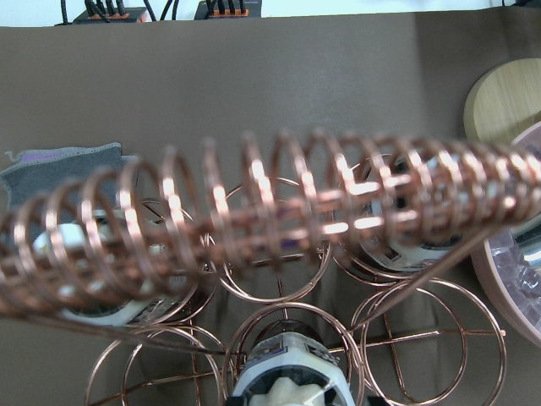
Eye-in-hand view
- camera depth of the spot at (98,272): 7.9 centimeters
- the spot at (448,80) distance from viewpoint: 41.6 centimeters
- the spot at (315,370) distance from lens: 18.4 centimeters
- distance from camera to the spot at (501,233): 28.9 centimeters
- camera range to the spot at (261,213): 7.9 centimeters
